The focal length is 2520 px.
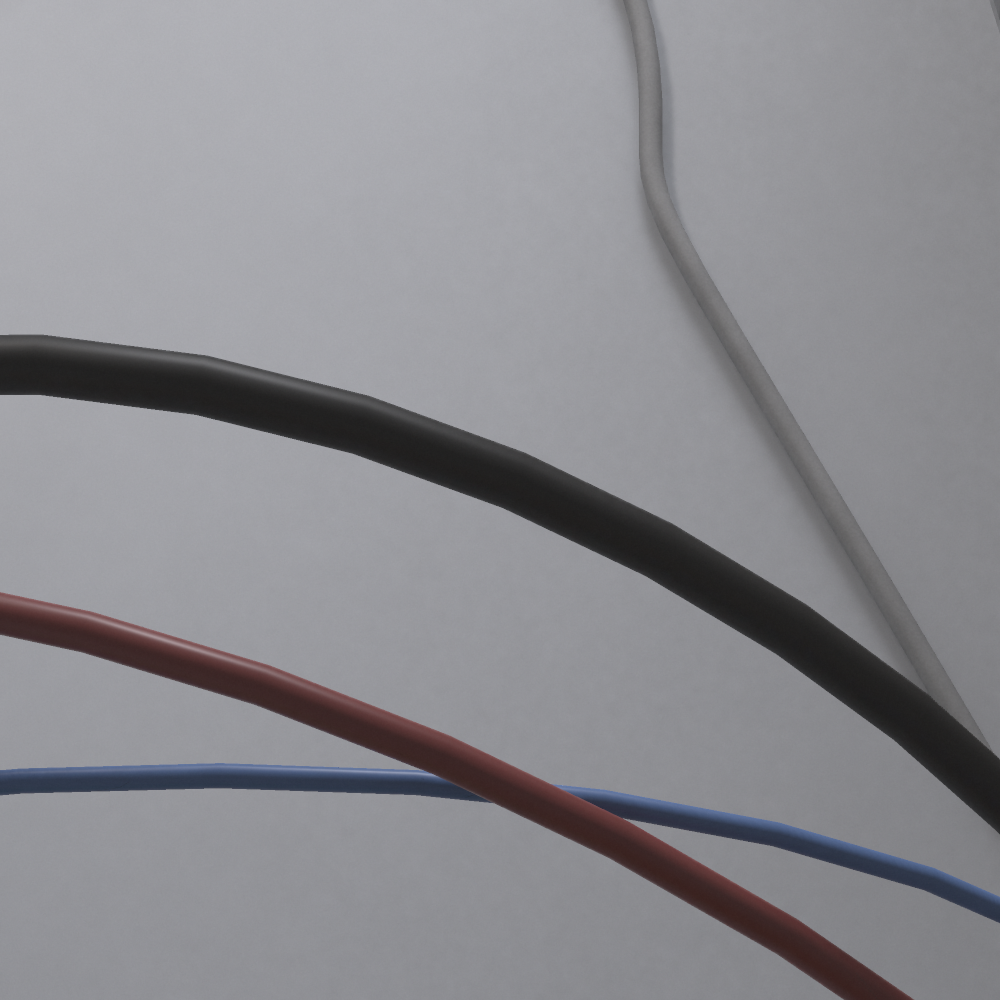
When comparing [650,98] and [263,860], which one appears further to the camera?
[650,98]

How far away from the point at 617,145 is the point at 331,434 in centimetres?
35.0

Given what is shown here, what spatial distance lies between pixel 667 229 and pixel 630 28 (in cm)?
7.2

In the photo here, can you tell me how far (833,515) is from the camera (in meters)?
0.659

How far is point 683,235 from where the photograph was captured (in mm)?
694

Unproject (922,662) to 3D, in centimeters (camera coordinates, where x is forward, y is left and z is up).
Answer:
(64.2, -10.8, -4.1)

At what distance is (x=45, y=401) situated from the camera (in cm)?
67.4

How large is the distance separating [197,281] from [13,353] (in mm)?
315

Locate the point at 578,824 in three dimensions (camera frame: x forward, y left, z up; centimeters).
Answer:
(36.0, -1.1, -4.6)

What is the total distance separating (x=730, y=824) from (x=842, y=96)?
0.392m

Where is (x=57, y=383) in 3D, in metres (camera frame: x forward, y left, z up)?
(0.379, 0.067, 0.018)

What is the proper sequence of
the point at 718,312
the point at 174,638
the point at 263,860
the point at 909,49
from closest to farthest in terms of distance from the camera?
the point at 174,638 → the point at 263,860 → the point at 718,312 → the point at 909,49

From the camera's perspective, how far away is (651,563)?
1.270 ft

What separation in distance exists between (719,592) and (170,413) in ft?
1.025

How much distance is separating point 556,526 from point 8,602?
84 mm

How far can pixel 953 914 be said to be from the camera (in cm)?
62.1

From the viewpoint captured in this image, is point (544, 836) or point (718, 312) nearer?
point (544, 836)

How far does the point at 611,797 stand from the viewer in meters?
0.369

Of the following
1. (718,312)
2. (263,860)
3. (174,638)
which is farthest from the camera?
(718,312)

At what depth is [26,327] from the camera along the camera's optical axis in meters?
0.684

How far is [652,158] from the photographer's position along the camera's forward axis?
0.704 m

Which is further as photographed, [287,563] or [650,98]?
[650,98]

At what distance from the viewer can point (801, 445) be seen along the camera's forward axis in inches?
26.26
